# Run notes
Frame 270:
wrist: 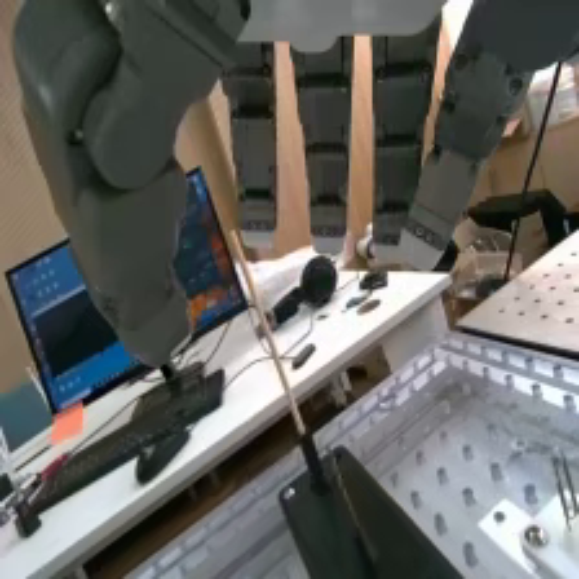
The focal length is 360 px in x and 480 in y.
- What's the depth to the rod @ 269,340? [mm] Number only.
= 284
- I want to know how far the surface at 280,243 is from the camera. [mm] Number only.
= 2610
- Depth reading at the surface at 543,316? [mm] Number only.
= 359
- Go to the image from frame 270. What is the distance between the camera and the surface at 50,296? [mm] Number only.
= 919
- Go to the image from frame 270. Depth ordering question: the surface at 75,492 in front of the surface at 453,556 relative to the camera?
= No
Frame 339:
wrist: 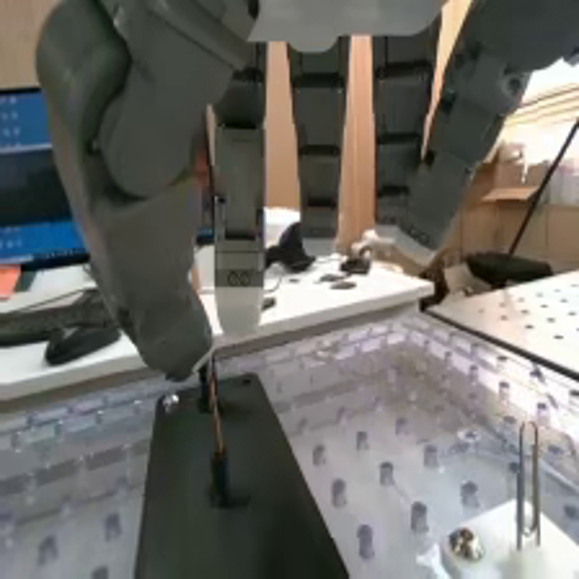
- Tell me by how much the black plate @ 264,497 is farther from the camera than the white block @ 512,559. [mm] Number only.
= 39
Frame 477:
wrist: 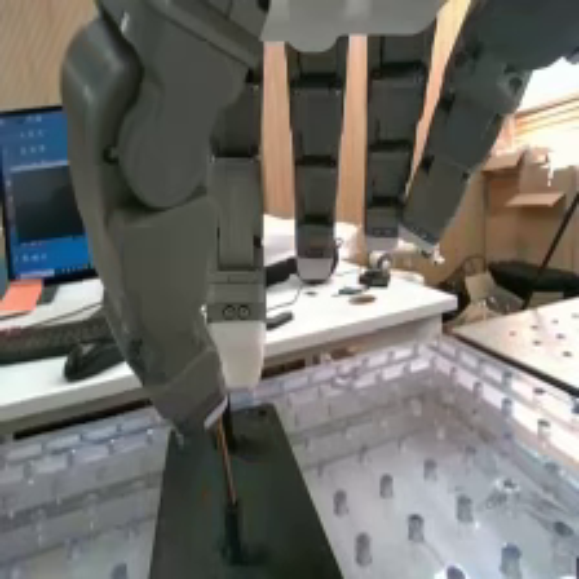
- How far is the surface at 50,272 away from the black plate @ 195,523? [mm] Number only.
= 893
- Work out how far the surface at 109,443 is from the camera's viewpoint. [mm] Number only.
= 241
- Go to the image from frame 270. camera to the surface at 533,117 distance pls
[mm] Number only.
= 2419
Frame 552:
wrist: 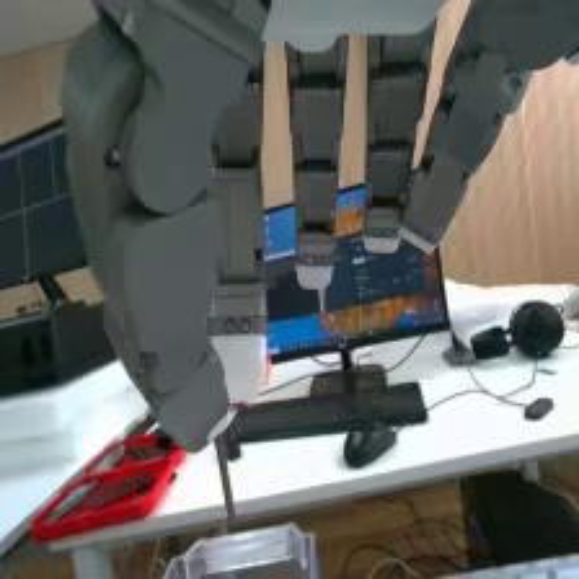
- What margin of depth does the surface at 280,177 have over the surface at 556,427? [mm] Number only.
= 2088
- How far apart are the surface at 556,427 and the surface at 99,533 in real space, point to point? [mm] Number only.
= 759
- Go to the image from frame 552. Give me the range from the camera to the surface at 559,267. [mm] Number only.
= 2456
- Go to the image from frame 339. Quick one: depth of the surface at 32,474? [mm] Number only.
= 198
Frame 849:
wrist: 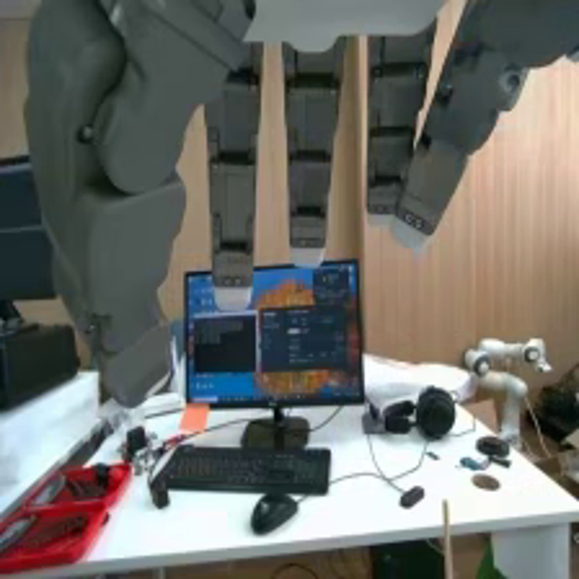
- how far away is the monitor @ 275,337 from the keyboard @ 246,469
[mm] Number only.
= 300
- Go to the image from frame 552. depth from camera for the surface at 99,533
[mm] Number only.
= 578
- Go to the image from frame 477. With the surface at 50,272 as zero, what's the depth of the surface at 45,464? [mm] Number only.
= -624
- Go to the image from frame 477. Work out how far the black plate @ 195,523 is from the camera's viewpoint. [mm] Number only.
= 156
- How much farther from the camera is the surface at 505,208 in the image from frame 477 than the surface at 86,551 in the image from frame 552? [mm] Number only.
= 2333
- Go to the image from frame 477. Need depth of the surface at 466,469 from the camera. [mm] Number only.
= 178
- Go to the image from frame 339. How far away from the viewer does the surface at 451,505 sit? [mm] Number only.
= 146
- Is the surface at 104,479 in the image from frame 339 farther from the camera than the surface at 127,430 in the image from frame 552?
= No
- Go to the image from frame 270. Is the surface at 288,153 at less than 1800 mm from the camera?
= No
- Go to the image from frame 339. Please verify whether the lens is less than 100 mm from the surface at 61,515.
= No
